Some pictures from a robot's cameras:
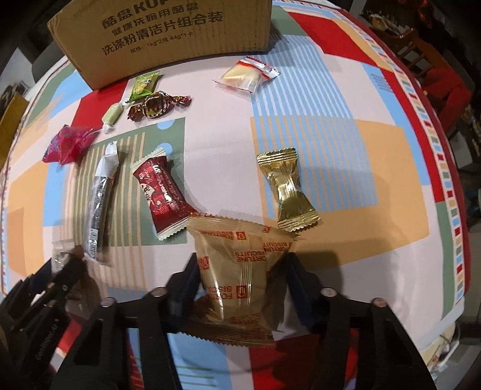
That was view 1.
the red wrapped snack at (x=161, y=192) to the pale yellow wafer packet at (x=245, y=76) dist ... 13 centimetres
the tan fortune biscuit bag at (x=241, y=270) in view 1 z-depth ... 9 centimetres
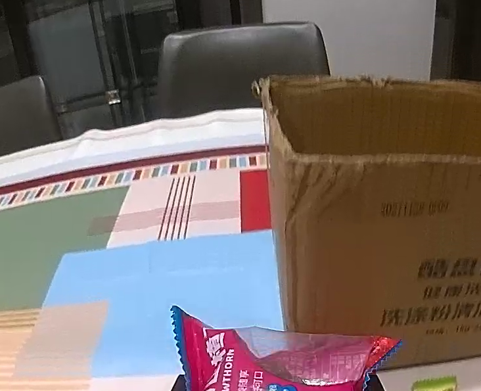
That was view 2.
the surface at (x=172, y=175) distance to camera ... 50 centimetres
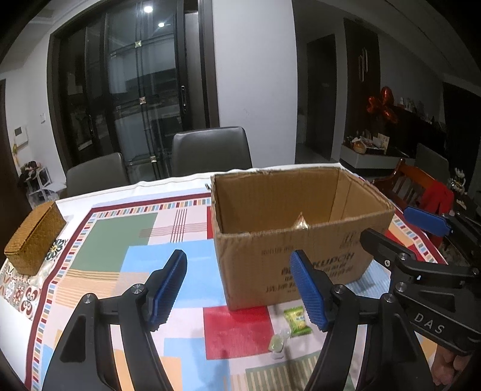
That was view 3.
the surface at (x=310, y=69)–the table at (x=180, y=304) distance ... 374 centimetres
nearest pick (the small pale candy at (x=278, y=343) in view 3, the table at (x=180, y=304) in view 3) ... the small pale candy
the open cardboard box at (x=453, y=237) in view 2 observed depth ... 17 centimetres
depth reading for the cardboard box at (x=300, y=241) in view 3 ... 17 centimetres
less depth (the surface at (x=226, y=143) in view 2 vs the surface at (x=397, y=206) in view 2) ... the surface at (x=397, y=206) in view 2
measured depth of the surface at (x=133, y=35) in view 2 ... 140 centimetres
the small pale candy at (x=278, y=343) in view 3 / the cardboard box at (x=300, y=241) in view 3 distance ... 15 centimetres
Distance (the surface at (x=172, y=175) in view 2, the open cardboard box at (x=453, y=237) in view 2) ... 38 centimetres
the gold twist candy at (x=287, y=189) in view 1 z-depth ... 12 centimetres
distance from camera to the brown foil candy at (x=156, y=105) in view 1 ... 13 centimetres
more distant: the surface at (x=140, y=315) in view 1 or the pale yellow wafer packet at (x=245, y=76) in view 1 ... the pale yellow wafer packet at (x=245, y=76) in view 1
